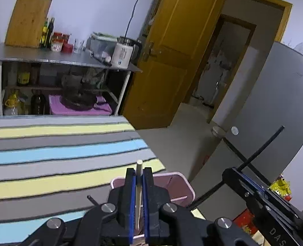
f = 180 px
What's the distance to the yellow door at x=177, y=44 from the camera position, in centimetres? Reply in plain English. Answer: In camera coordinates, the yellow door at x=177, y=44 has a depth of 158.3 centimetres.
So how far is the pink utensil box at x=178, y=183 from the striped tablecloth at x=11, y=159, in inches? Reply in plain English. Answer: From the pink utensil box at x=178, y=183 to the striped tablecloth at x=11, y=159 it is 15.8 inches.
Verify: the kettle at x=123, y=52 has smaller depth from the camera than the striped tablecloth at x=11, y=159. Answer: No.
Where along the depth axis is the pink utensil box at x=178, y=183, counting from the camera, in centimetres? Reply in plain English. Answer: Along the camera's viewing axis, the pink utensil box at x=178, y=183 is 32.8 centimetres out.
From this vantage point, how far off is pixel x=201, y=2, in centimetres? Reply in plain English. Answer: Pixel x=201, y=2 sits 139.2 centimetres from the camera.
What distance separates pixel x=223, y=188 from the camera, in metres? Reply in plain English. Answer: Looking through the camera, pixel x=223, y=188 is about 1.152 metres away.
